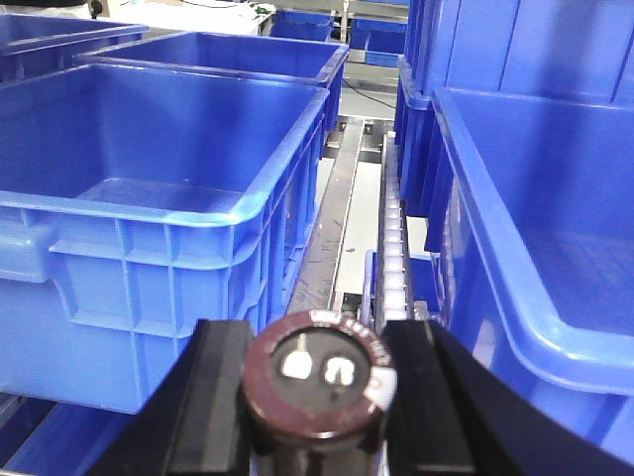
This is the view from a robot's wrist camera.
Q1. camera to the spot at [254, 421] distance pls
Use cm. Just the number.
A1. 8.1

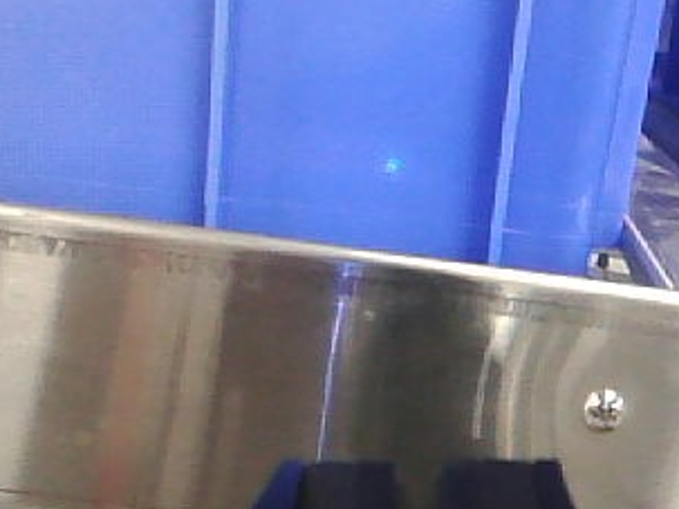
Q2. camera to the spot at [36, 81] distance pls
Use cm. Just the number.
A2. 25.9

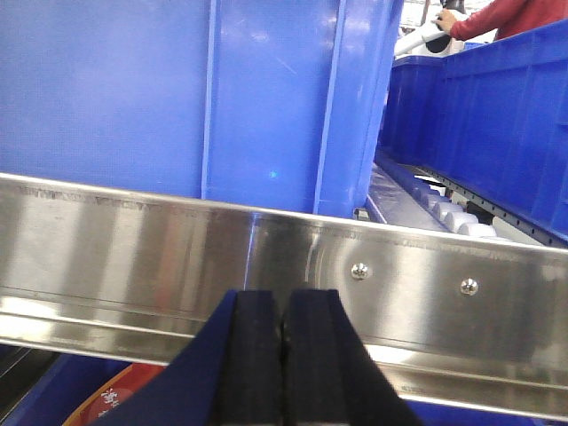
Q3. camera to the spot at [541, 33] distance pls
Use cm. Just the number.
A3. 37.0

